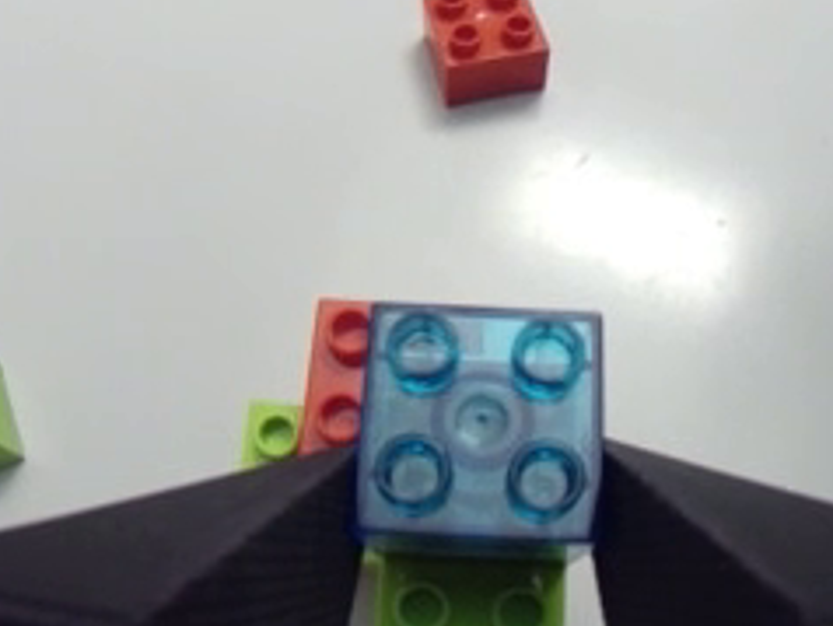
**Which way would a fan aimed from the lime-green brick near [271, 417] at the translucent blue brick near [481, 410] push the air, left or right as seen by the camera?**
right

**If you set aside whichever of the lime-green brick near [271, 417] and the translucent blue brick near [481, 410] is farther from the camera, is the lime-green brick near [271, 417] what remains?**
no

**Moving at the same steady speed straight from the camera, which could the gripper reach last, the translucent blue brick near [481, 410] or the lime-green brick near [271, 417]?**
the lime-green brick

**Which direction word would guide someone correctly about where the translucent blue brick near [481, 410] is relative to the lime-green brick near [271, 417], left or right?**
right

